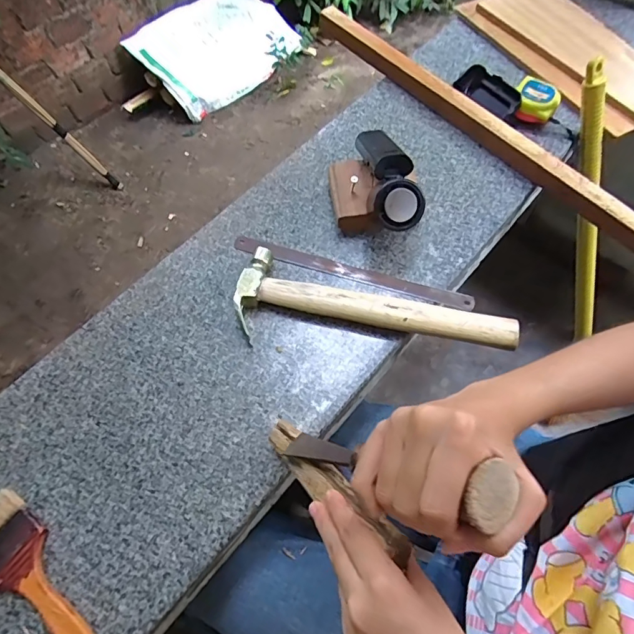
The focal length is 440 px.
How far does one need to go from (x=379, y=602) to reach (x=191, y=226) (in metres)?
1.814

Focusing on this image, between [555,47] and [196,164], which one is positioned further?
[196,164]

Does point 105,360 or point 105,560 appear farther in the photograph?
point 105,360

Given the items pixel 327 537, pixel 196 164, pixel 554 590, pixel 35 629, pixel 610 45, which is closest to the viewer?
pixel 327 537

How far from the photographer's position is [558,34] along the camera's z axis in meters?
0.710

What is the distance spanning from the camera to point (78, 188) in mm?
1970

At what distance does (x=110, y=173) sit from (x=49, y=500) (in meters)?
1.828

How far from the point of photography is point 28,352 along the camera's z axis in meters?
1.613

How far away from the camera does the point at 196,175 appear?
1.983m

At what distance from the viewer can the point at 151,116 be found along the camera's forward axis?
2128 millimetres

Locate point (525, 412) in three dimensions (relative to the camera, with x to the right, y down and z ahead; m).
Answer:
(0.139, 0.063, 0.293)

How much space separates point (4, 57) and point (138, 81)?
1.728ft

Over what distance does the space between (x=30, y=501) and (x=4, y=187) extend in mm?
2049

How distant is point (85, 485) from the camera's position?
44.5 cm

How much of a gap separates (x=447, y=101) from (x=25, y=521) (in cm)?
72.7

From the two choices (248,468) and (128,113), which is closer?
(248,468)

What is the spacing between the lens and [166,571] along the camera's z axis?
40.8 centimetres

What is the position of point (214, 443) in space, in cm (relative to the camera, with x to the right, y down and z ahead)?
(-10.7, 13.2, 46.1)

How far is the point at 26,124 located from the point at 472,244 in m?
2.201

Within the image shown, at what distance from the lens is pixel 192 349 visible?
510 millimetres

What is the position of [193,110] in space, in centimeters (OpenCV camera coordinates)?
(-58.6, -97.6, 208.8)

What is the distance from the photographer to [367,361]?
494 mm

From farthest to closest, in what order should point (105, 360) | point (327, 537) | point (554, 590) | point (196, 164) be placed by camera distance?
point (196, 164) > point (105, 360) > point (554, 590) > point (327, 537)
